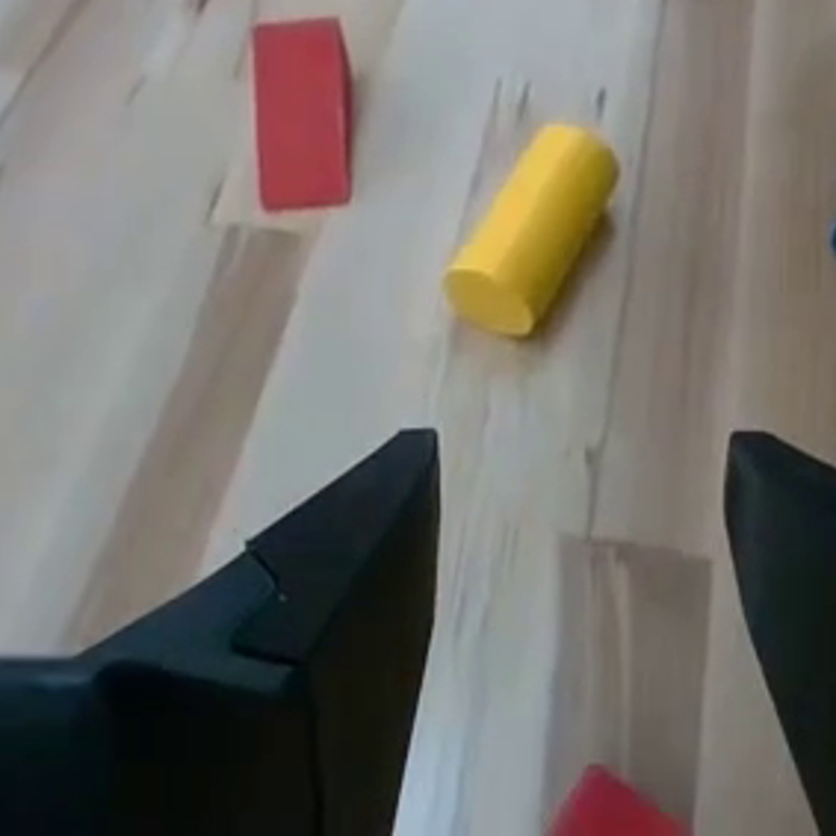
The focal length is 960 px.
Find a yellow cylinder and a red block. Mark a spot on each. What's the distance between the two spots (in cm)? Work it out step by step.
Yellow cylinder: at (533, 225), depth: about 27.3 cm
Red block: at (299, 107), depth: about 31.8 cm
Offset in the image plane: about 8.8 cm
Depth offset = 31.8 - 27.3 = 4.5 cm
Total distance = sqrt(offset in the image plane^2 + depth offset^2) = sqrt(8.8^2 + 4.5^2) = 9.9 cm
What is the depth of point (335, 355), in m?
0.284
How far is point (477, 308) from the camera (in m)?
0.277
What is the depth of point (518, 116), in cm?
33.2
